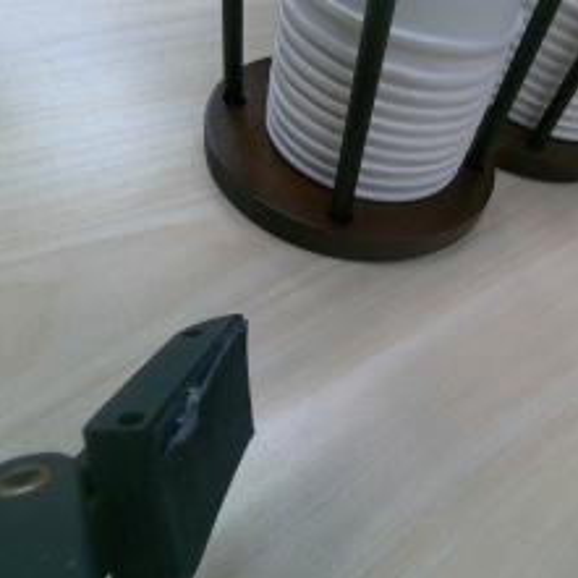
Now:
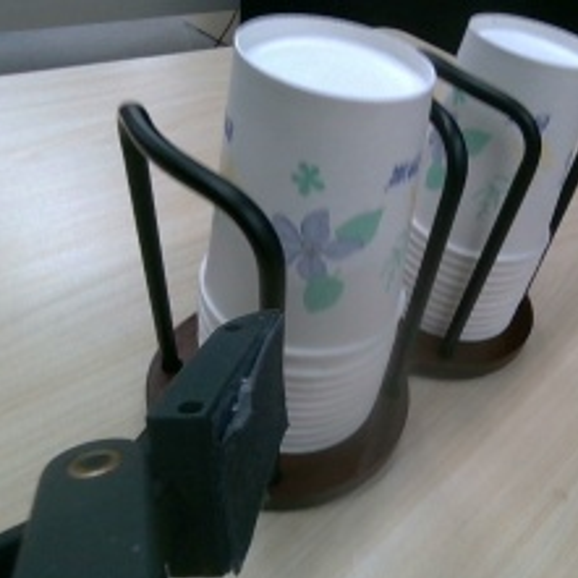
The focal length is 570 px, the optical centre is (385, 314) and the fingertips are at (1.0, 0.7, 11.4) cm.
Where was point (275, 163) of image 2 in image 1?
out of view
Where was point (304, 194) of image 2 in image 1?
out of view
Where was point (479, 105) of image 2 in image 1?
out of view
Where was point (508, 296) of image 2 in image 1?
out of view
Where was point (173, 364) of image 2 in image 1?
[237, 99]
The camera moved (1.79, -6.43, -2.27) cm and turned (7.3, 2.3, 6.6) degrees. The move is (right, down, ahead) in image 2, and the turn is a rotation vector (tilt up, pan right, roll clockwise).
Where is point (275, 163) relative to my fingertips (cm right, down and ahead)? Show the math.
In image 1: out of view, so can't triangulate
Depth ≈ 14.1 cm
Right of the camera = (x - centre x) · depth / focal length = (275 - 385) · 14.1 / 570 = -2.7 cm
Down from the camera = (y - centre y) · depth / focal length = (163 - 314) · 14.1 / 570 = -3.7 cm
From the fingertips = (right, down, depth) - fingertips = (-2.7, -3.7, 14.1) - (1.0, 0.7, 11.4) = (-3.7, -4.4, 2.7) cm
Between the fingers? no
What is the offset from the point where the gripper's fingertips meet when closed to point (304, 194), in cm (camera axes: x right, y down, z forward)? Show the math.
In image 1: out of view, so can't triangulate
Depth ≈ 14.4 cm
Right of the camera = (x - centre x) · depth / focal length = (304 - 385) · 14.4 / 570 = -2.0 cm
Down from the camera = (y - centre y) · depth / focal length = (194 - 314) · 14.4 / 570 = -3.0 cm
From the fingertips = (right, down, depth) - fingertips = (-2.0, -3.0, 14.4) - (1.0, 0.7, 11.4) = (-3.0, -3.7, 3.0) cm
Between the fingers? no
